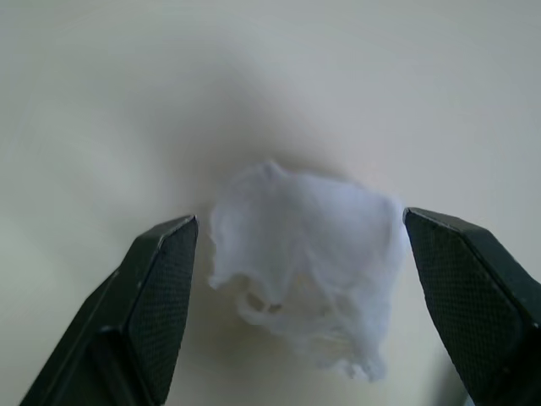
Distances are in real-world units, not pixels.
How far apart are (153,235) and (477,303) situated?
0.228 feet

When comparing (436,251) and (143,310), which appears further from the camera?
(436,251)

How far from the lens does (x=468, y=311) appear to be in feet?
0.226

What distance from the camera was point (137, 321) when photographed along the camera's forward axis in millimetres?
60

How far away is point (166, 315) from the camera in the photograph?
73 millimetres

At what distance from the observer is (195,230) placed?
9.9 centimetres

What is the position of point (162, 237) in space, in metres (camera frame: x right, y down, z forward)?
(-0.023, 0.008, 0.074)

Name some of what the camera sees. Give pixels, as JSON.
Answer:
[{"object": "crumpled white tissue", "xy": [309, 249]}]

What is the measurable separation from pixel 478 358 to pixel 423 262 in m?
0.028

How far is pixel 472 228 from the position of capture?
73 mm

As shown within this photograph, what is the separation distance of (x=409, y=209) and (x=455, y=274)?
0.028 m

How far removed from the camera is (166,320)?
0.236ft

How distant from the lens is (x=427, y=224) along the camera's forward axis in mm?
87

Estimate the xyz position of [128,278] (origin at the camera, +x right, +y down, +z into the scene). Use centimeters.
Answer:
(-2.7, 1.5, 6.4)

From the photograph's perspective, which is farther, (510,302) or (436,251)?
(436,251)

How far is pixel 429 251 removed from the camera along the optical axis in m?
0.086

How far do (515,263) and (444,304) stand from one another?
2.1 cm
